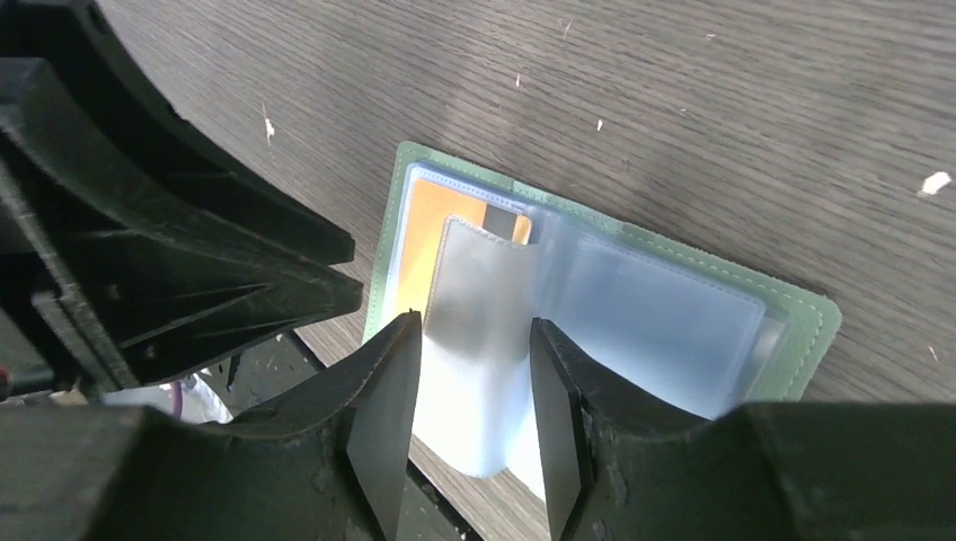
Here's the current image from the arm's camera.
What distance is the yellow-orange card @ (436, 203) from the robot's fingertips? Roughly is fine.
About 5 centimetres.

